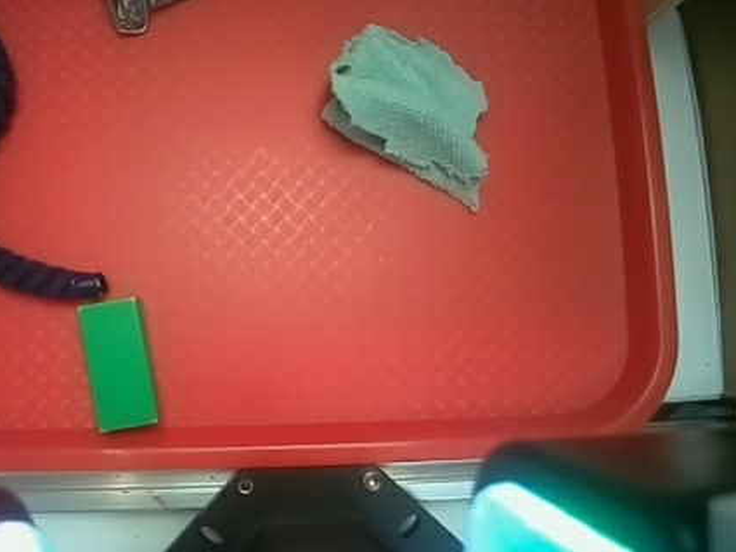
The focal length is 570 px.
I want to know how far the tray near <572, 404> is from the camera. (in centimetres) about 30.5 centimetres
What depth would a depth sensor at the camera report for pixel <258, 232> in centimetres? about 28.4 centimetres
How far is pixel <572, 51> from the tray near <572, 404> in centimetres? about 18.9 centimetres
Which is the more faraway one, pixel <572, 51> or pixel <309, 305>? pixel <572, 51>
